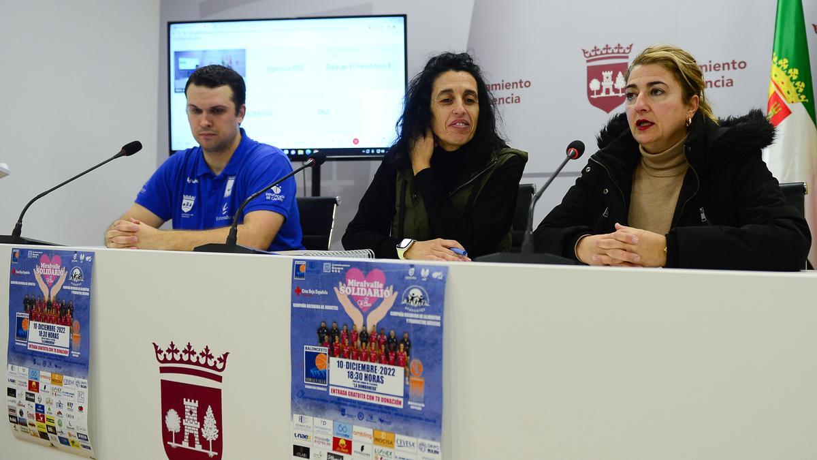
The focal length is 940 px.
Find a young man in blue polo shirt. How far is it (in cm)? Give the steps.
Pixel: (213, 180)
Opposite edges: (177, 249), (242, 78)
Size in pixels = sqrt((242 - 177)**2 + (249 - 78)**2) = 183 px
True size ~ 58.3 cm
Distance = focal length * true size / size in pixels = 940 * 58.3 / 183 = 299.5 cm
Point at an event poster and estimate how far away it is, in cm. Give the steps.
Pixel: (49, 348)
Opposite edges: (47, 249), (52, 446)
Size in pixels = sqrt((52 - 47)**2 + (446 - 249)**2) = 197 px
True size ~ 41.4 cm
Distance = focal length * true size / size in pixels = 940 * 41.4 / 197 = 197.5 cm
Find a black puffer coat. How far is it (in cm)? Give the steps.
Pixel: (703, 208)
Opposite edges: (568, 193), (801, 215)
Size in pixels = sqrt((801 - 568)**2 + (215 - 193)**2) = 234 px
True size ~ 55.2 cm
Distance = focal length * true size / size in pixels = 940 * 55.2 / 234 = 221.7 cm
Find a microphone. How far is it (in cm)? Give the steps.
Pixel: (233, 227)
Opposite edges: (195, 251), (318, 152)
Size in pixels = sqrt((318 - 195)**2 + (251 - 152)**2) = 158 px
True size ~ 32.7 cm
Distance = focal length * true size / size in pixels = 940 * 32.7 / 158 = 194.5 cm
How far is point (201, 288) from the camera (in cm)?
180.6
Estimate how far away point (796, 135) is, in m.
3.306
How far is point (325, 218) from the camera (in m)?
3.139
